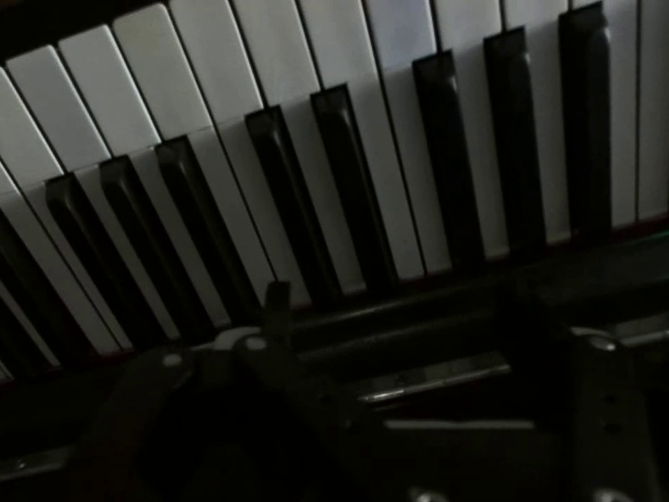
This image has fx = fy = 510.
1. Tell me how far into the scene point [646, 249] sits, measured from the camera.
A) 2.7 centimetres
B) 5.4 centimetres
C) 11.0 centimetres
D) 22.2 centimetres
D
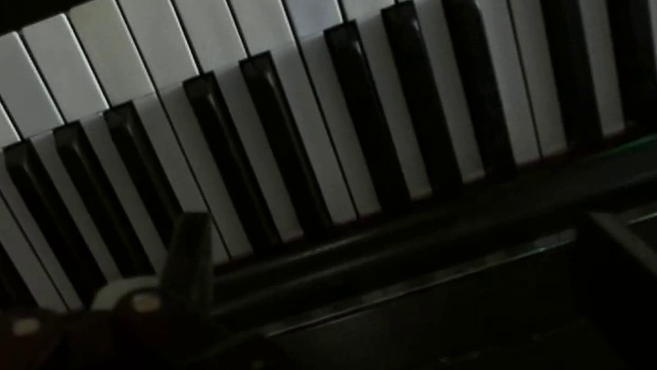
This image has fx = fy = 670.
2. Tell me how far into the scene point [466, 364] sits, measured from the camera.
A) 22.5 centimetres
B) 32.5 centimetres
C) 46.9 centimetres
B
